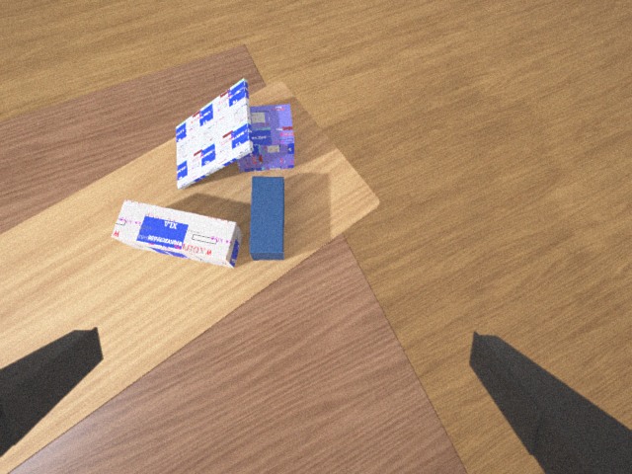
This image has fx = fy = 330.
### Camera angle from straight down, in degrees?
16°

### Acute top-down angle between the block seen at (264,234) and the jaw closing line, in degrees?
88°

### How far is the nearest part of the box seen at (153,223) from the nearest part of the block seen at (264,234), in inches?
0.6 inches

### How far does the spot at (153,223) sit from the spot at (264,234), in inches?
4.7 inches

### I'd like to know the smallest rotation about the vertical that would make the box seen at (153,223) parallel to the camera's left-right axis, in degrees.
11°

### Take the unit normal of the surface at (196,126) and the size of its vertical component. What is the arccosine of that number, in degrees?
40°

